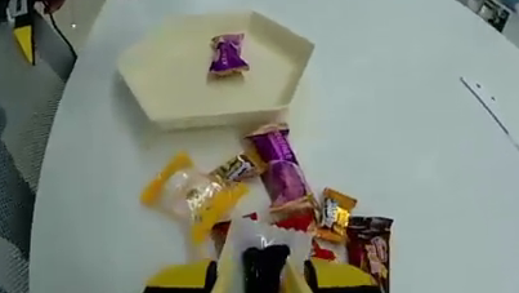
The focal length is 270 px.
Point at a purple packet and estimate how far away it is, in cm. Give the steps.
Pixel: (285, 182)
Opposite edges: (262, 175), (297, 163)
Apparent size = √((297 - 262)² + (175 - 163)²) = 37 px
Actual size ≈ 2.8 cm
Distance = focal length · actual size / apparent size = 270 · 2.8 / 37 = 20.4 cm
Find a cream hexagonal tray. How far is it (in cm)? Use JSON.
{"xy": [165, 69], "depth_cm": 29.7}
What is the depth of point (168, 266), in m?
0.164
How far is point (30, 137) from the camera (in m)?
0.227
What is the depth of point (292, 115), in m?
0.263
